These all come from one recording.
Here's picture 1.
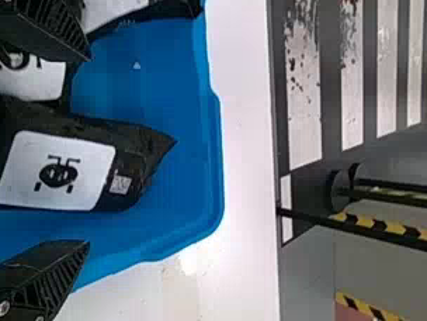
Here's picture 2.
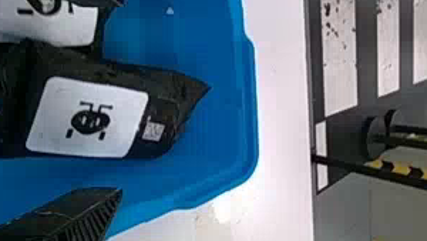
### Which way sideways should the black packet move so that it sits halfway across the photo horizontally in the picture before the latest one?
right

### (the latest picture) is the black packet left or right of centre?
left

